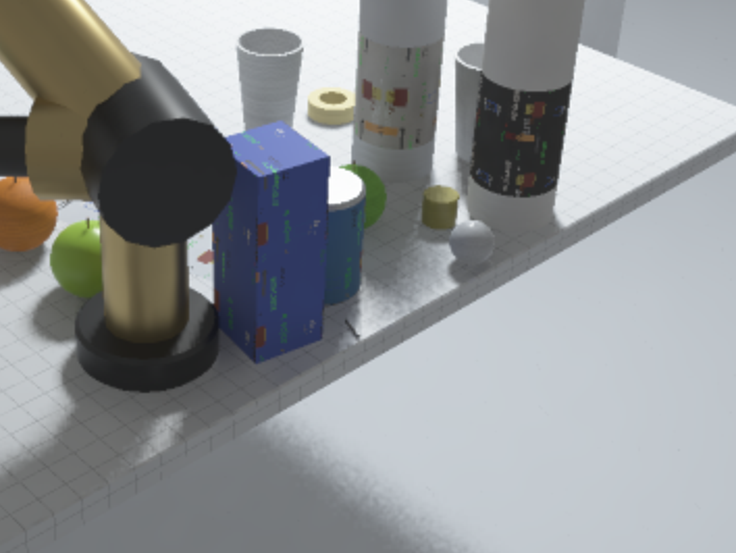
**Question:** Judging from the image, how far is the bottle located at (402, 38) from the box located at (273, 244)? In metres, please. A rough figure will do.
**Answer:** Best guess: 0.3 m.

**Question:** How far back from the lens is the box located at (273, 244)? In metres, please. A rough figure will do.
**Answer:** About 1.1 m from the camera.

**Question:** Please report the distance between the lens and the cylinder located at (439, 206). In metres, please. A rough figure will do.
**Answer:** Approximately 1.4 m.

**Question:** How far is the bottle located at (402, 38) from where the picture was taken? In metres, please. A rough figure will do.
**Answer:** About 1.4 m.

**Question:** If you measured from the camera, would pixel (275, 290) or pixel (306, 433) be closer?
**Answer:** The nearer one is pixel (275, 290).

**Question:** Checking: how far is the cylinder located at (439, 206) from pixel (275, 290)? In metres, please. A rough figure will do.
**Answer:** Close to 0.3 m.

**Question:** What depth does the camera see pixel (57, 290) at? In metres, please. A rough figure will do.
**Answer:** Pixel (57, 290) sits about 1.3 m away.

